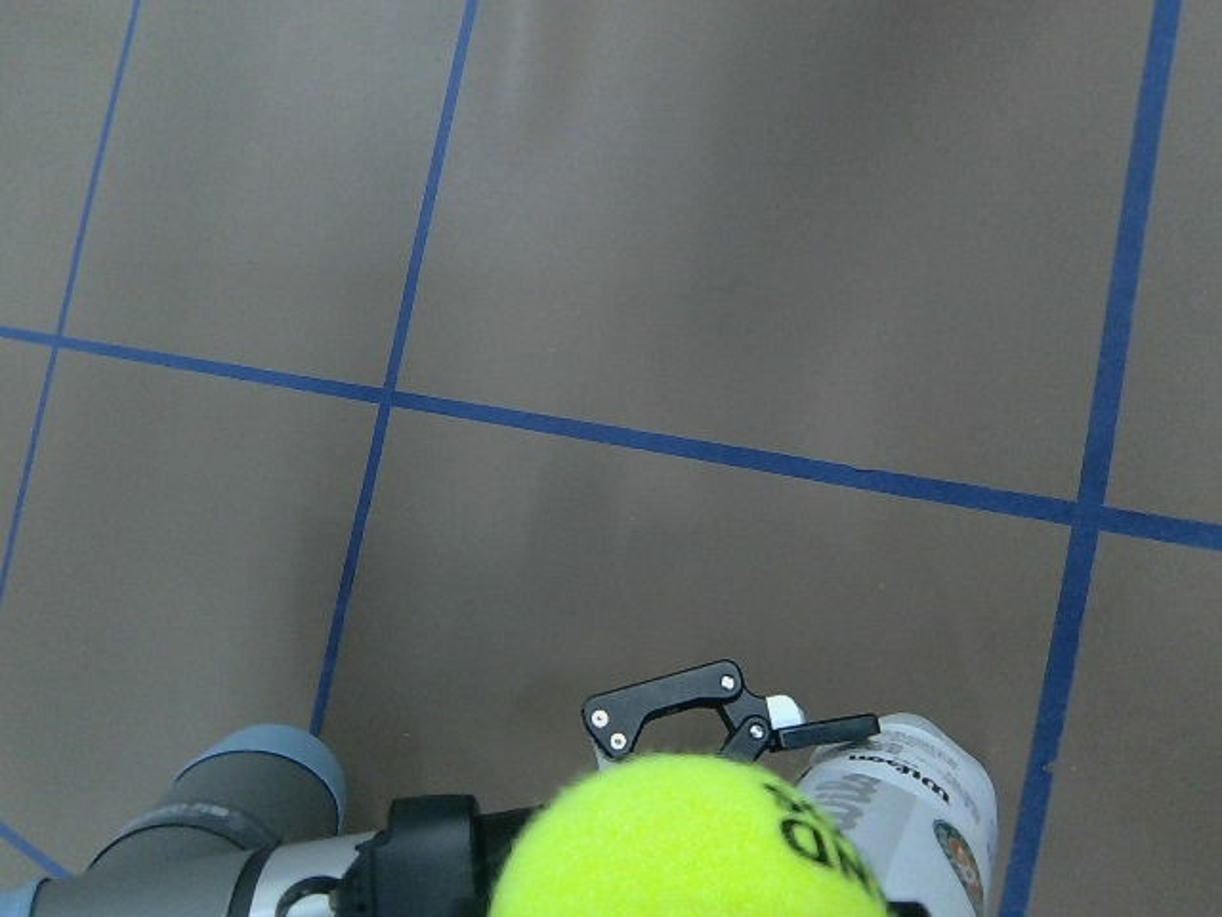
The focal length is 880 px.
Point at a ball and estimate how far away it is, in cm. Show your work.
Location: (684, 835)
Edges: (520, 835), (842, 835)
Span in pixels = 842 - 520 = 322 px
True span ≈ 4.6 cm
Depth = focal length · true span / span in pixels = 880 · 4.6 / 322 = 12.6 cm
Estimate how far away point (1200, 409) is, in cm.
34.8
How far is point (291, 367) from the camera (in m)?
0.615
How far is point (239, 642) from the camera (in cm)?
60.6
